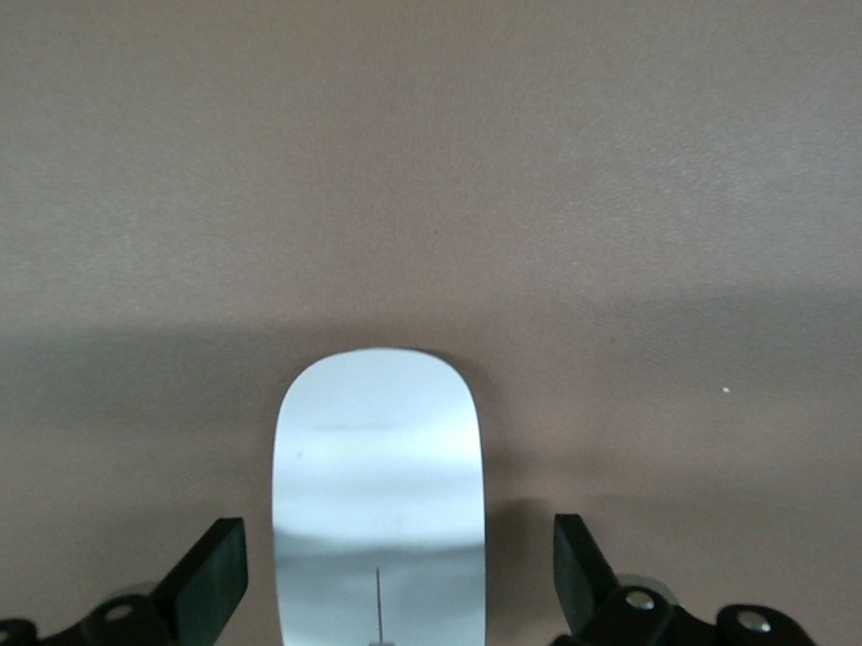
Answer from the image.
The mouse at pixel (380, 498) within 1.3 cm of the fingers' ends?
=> no
